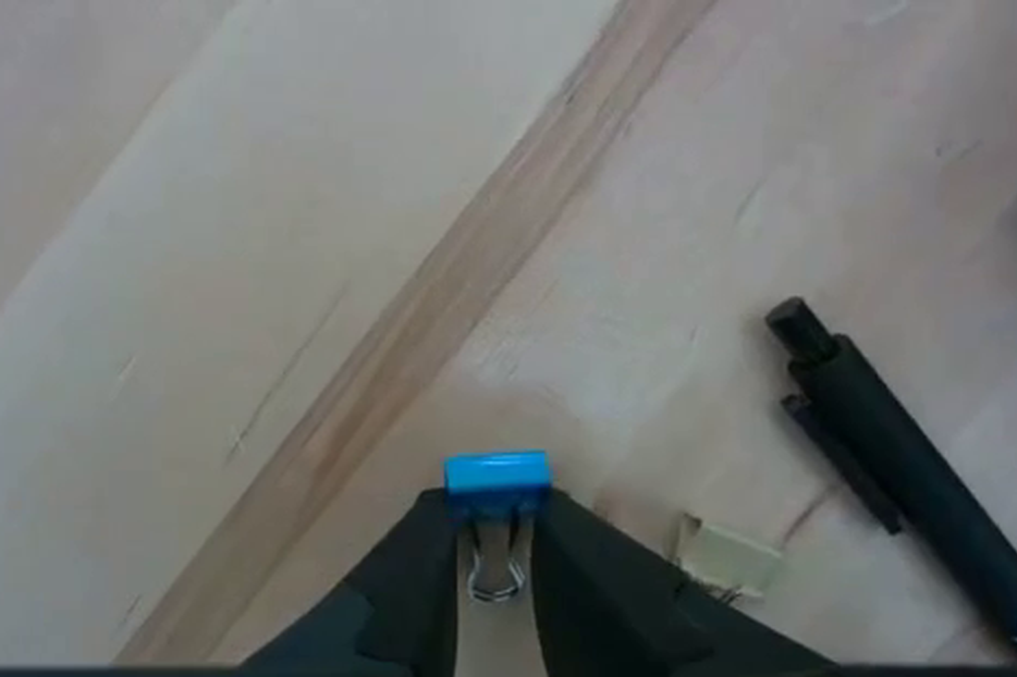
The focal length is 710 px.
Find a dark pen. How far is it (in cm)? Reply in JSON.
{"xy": [850, 414], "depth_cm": 10.9}
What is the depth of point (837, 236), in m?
0.112
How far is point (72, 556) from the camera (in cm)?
10.7
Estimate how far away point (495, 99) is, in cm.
10.5
